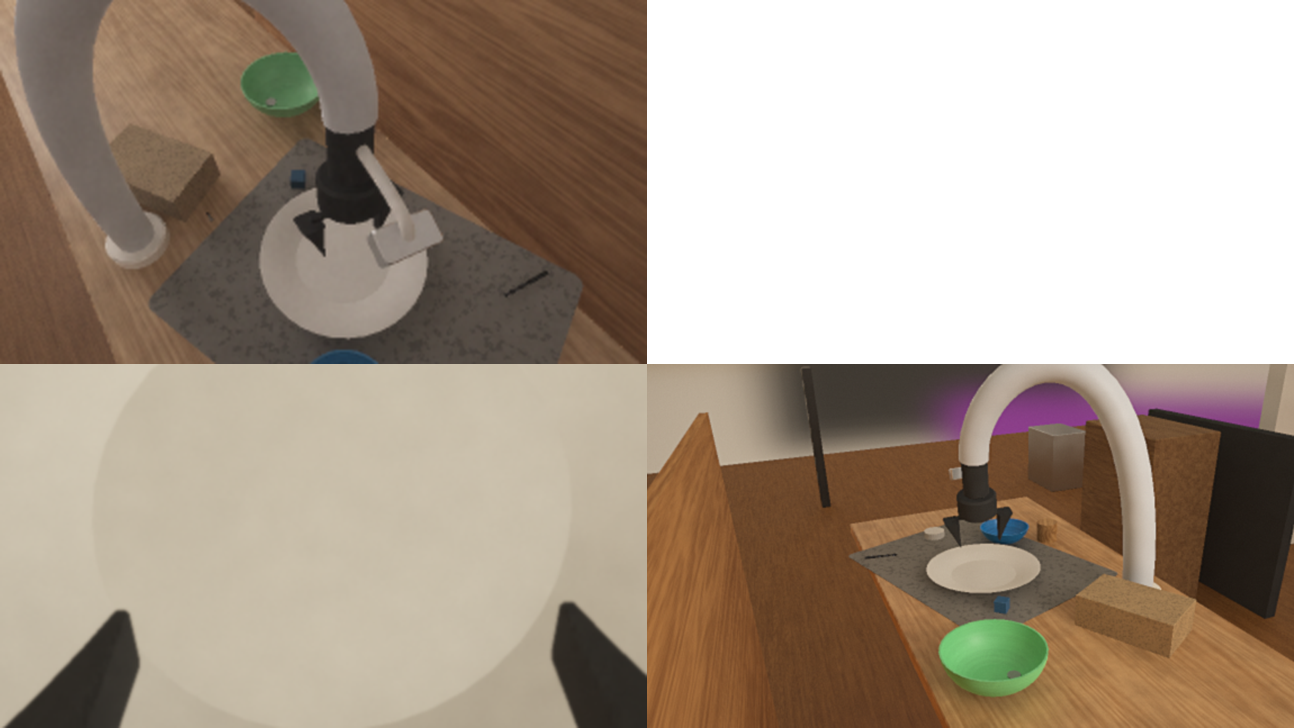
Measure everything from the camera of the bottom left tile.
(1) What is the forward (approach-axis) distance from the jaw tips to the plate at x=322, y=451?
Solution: ~0.070m
